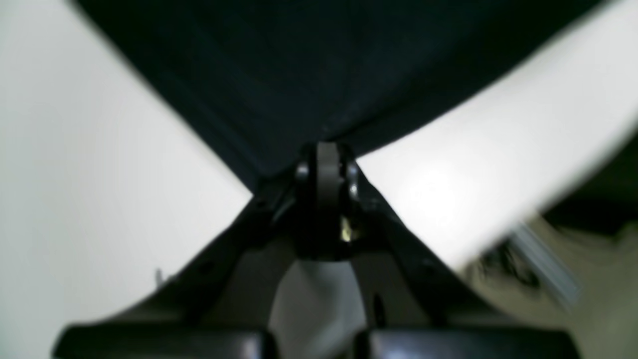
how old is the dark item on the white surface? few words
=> Can't tell from a photo.
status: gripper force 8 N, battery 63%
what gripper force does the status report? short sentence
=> The gripper force is 8 N.
Camera distance of the fabric near [319, 65]? A rough figure will do.
=> 17 cm
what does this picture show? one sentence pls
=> A blurry close-up of a black gripper at the edge of a dark, cloth-like item on a white surface.
How long would a straight line from the fabric near [319, 65] to the point at [396, 115] be? A rough figure will do.
=> 6 cm
Need depth of the point at [469, 160] from the camera. A rough figure will do.
=> 17 cm
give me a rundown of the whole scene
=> A black gripper reaches in from the bottom of the frame, with its tips at a dark, cloth-like item lying on a white surface. Past the edge of the surface on the right there's a blurry area with dark and tan patches. The whole image is soft and out of focus.
